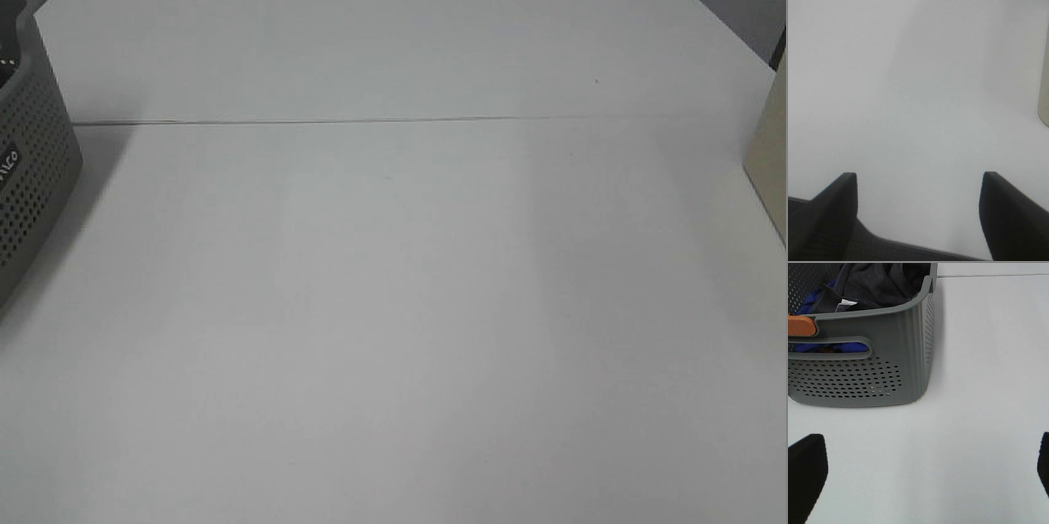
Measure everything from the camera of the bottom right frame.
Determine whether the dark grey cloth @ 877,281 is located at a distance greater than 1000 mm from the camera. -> no
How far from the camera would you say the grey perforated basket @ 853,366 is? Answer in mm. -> Its depth is about 356 mm.
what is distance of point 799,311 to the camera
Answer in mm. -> Estimated at 507 mm.
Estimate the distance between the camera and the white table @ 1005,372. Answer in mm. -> It's 467 mm away.
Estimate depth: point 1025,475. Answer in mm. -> 356 mm from the camera.
